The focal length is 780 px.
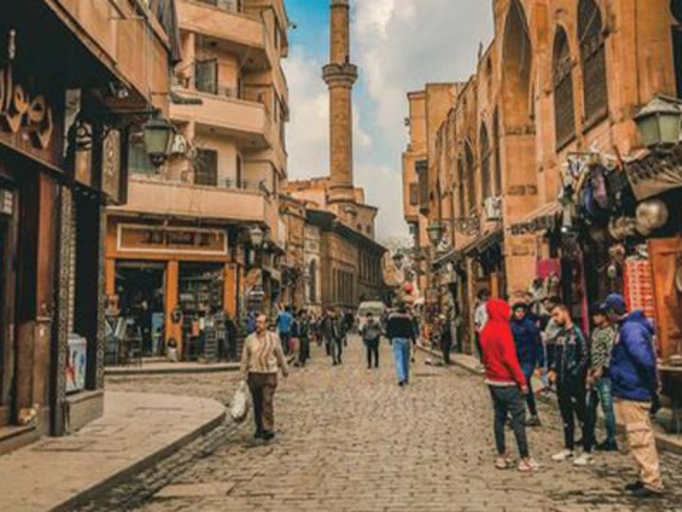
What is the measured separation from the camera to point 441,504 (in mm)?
6383

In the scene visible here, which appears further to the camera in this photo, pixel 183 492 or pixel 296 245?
pixel 296 245

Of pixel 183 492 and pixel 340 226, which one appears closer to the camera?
pixel 183 492

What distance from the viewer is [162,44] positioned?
14240 mm

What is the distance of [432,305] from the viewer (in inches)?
1573

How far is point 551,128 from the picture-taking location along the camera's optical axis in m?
18.3

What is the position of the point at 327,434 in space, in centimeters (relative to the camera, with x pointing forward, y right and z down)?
(1069, -18, 244)

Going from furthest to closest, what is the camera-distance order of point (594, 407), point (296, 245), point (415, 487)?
1. point (296, 245)
2. point (594, 407)
3. point (415, 487)

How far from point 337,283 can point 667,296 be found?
58955 millimetres

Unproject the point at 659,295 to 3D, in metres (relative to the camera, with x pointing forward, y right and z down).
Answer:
(10.59, 4.36, 0.53)

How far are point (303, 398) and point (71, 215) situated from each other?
241 inches

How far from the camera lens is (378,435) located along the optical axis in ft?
34.0

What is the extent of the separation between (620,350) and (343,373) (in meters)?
15.0

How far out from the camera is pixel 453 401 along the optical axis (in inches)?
563

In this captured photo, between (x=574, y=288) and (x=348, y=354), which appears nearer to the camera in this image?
(x=574, y=288)

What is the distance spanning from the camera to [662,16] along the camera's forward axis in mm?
13221

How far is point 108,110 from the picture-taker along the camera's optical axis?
1191 centimetres

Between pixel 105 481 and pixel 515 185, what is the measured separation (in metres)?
16.6

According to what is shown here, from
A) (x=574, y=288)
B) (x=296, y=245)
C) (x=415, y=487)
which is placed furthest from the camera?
(x=296, y=245)

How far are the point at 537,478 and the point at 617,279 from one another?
6734mm

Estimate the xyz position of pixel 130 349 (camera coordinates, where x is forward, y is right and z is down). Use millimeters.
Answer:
(24575, -6602, 2914)

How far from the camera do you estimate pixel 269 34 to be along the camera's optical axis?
32.0 metres

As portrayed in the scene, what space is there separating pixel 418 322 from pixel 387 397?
106ft
